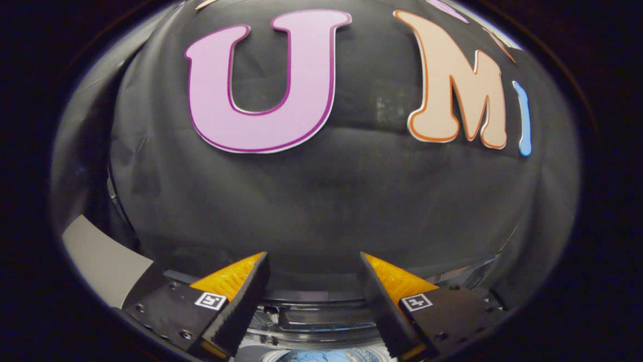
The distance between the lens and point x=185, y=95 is 8.8 in.
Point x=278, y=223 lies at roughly 12.4 in from the camera.
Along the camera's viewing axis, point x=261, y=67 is 8.2 in out.
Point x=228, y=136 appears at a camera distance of 10.0 in.
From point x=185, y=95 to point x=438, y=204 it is 21.0 in.
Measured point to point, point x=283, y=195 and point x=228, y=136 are 5.7 in apart.
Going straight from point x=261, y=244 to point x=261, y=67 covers 14.6 in.
